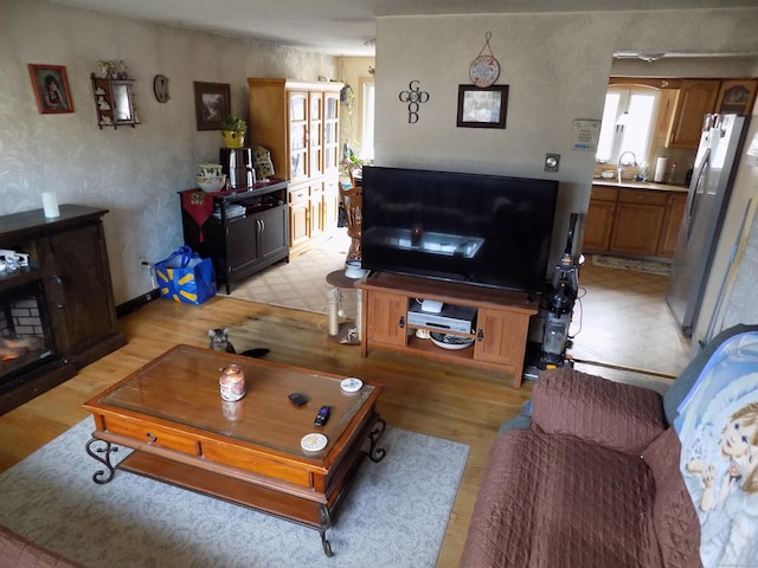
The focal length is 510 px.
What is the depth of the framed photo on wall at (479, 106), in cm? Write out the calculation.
Edges: (457, 106), (507, 106)
True size ≈ 30.9 cm
Apparent size = 507 - 457 = 50 px
Distance from the camera = focal length * true size / apparent size = 510 * 30.9 / 50 = 315.2 cm
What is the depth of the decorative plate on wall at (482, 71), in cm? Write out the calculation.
Edges: (484, 55), (484, 87)
True size ≈ 19.4 cm
Apparent size = 87 - 55 = 32 px
Distance from the camera = focal length * true size / apparent size = 510 * 19.4 / 32 = 309.2 cm
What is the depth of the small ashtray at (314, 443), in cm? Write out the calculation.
Edges: (300, 443), (328, 443)
True size ≈ 10.3 cm
Apparent size = 328 - 300 = 28 px
Distance from the camera = focal length * true size / apparent size = 510 * 10.3 / 28 = 187.6 cm
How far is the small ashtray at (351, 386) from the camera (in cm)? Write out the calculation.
Edges: (339, 384), (364, 384)
True size ≈ 10.8 cm
Apparent size = 364 - 339 = 25 px
Distance from the camera = focal length * true size / apparent size = 510 * 10.8 / 25 = 220.3 cm
